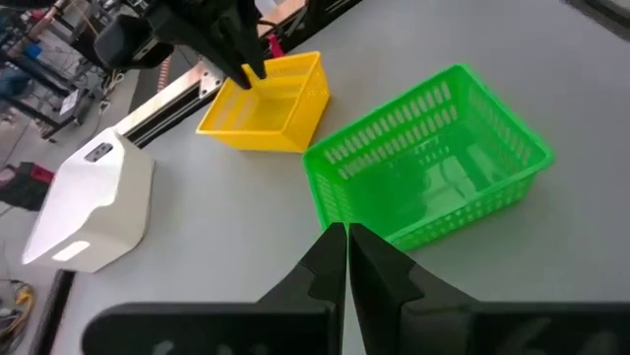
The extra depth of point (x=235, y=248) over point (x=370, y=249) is 25.7 centimetres.
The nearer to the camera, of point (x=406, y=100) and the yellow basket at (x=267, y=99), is point (x=406, y=100).
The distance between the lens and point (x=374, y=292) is 7.2 centimetres.
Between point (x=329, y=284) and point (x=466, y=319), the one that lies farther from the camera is point (x=329, y=284).
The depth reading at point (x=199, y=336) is 3.5 centimetres.
